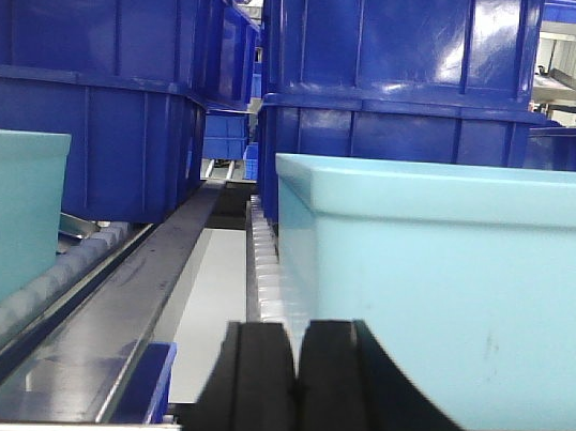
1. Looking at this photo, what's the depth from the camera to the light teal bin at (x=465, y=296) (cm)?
24.8
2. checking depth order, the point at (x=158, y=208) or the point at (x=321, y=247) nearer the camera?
point at (x=321, y=247)
